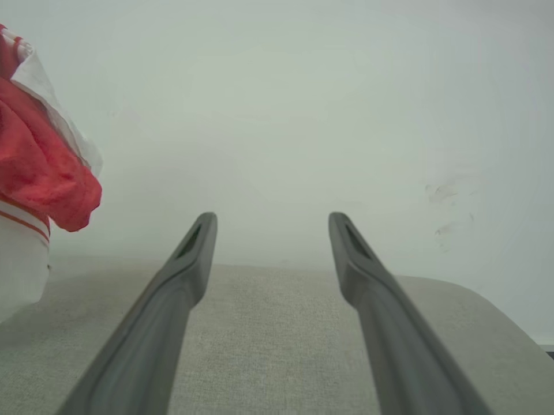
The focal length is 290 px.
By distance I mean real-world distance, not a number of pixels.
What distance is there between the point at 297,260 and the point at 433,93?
17.69 inches

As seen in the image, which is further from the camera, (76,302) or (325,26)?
(325,26)

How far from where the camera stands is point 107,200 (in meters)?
0.635

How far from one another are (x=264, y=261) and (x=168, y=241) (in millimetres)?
233

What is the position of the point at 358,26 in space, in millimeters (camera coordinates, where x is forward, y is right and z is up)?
(513, 150, 337)

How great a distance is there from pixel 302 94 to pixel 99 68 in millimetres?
418

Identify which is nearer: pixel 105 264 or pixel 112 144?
pixel 105 264

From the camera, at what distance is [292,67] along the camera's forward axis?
53.9cm

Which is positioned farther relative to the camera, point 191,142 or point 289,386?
point 191,142

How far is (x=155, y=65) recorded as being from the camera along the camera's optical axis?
0.547 meters

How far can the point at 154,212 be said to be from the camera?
645mm

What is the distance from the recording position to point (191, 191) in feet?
2.047

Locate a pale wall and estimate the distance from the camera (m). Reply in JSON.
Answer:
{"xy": [305, 115], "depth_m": 0.565}

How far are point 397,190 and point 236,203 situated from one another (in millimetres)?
352

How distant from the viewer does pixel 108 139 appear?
1.956 feet

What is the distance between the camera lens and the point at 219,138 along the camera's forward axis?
0.586m

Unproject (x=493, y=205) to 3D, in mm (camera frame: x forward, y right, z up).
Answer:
(606, 466, 4)

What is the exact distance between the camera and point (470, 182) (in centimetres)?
59.3
